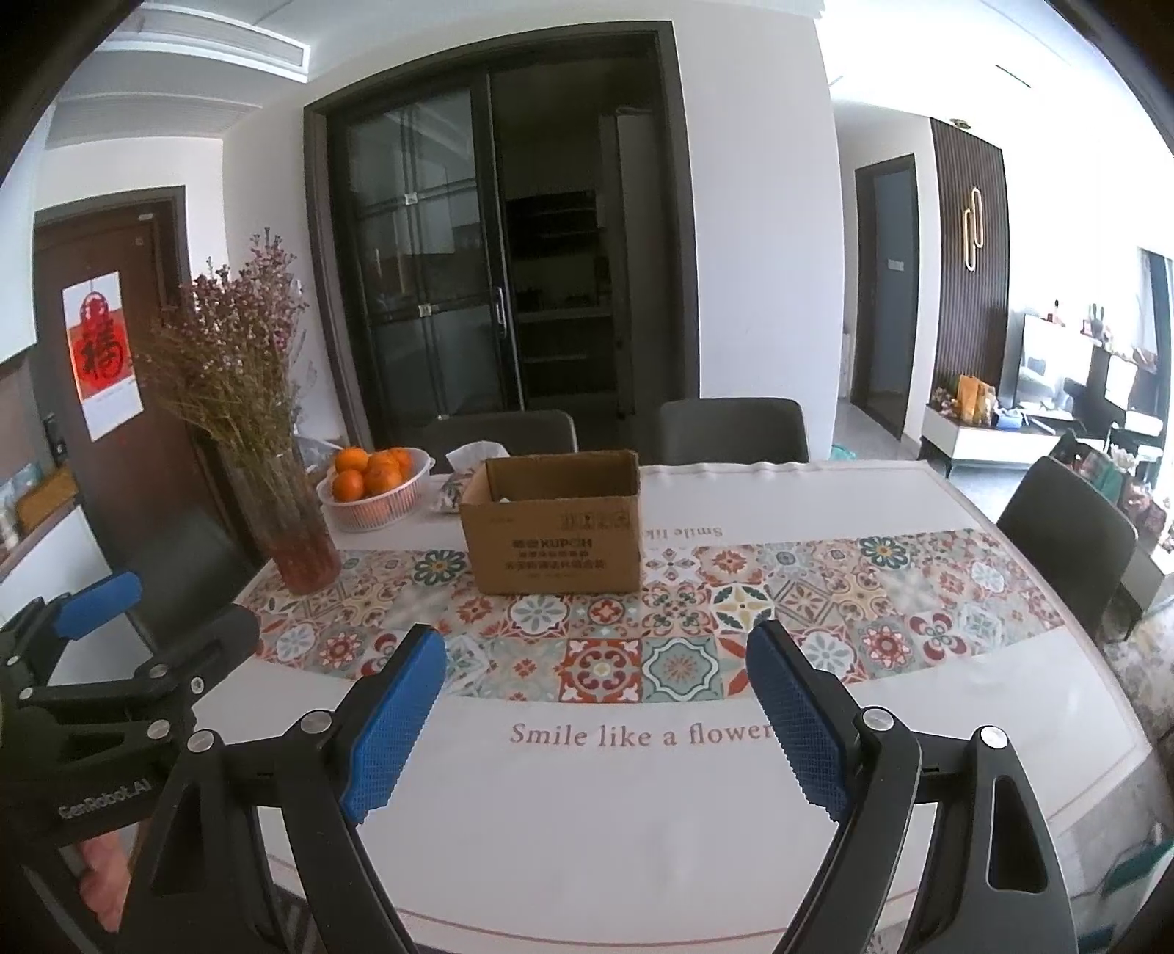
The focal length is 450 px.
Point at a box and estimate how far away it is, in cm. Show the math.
Pixel: (553, 524)
Edge pixels: (462, 525), (639, 521)
Apparent size = sqrt((639 - 462)**2 + (525 - 521)**2) = 177 px
Real size ~ 23.0 cm
Depth = focal length * real size / apparent size = 450 * 23.0 / 177 = 58.5 cm
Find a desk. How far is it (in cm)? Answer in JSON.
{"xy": [660, 807], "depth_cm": 35.4}
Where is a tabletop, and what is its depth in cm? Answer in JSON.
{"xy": [844, 702], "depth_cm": 8.1}
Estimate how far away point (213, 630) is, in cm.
9.9
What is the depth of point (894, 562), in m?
0.612
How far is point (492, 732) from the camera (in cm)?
44.0
